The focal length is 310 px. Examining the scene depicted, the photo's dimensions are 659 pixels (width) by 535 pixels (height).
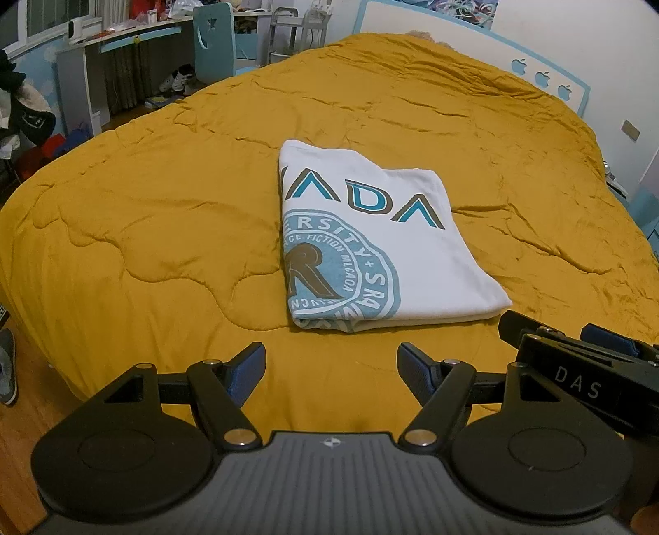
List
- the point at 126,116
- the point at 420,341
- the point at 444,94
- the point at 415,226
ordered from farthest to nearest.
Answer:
the point at 126,116, the point at 444,94, the point at 415,226, the point at 420,341

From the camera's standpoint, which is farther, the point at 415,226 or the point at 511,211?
the point at 511,211

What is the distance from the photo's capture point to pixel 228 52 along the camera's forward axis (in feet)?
3.199

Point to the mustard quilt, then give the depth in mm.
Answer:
[164, 214], 304 mm

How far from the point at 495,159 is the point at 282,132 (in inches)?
22.21

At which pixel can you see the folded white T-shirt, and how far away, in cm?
(370, 246), 33.0 cm

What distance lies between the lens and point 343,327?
0.262 metres

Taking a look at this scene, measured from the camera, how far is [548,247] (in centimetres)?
47.1

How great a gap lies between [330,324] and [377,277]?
73 millimetres

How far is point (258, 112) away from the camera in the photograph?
23.14 inches

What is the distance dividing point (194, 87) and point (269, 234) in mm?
2346

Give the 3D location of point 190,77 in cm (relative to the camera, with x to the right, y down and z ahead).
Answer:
(-118.7, -163.6, 192.9)

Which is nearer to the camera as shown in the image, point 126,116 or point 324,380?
point 324,380

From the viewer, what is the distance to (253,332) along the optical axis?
0.242m

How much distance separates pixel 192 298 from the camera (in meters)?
0.243

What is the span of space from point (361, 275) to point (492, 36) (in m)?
2.102

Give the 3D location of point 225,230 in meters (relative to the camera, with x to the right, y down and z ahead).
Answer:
(-0.118, -0.051, 0.315)

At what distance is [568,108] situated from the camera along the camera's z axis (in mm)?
1304

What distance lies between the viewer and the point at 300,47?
161.9cm
